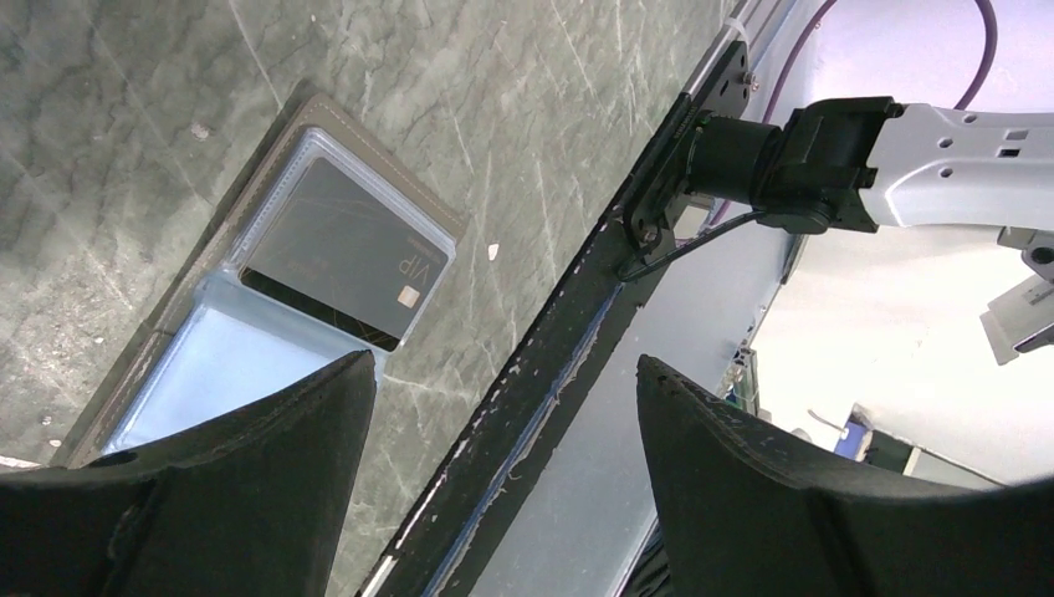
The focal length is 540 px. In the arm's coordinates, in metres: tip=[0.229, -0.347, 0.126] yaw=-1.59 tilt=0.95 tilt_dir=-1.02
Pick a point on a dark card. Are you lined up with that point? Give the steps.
Dark card: at (342, 269)
Where the gripper would land if it went straight down: (312, 274)
Error right in the picture ≈ 0.013 m
Error up in the picture ≈ -0.002 m
Picture right, in the arm's axes = (cos(yaw), sin(yaw)) = (cos(-1.59), sin(-1.59)) = (-0.019, -1.000)
Picture up, in the arm's axes = (-sin(yaw), cos(yaw)) = (1.000, -0.019)
Move = error right · picture right + error up · picture up = 0.013 · (-0.019, -1.000) + (-0.002) · (1.000, -0.019) = (-0.002, -0.013) m
Target = tip + move = (0.229, -0.347) + (-0.002, -0.013) = (0.227, -0.360) m
Distance to move = √((-0.002)² + (-0.013)²) = 0.013 m
Lined up (within 0.02 m)? 0.013 < 0.02, so yes
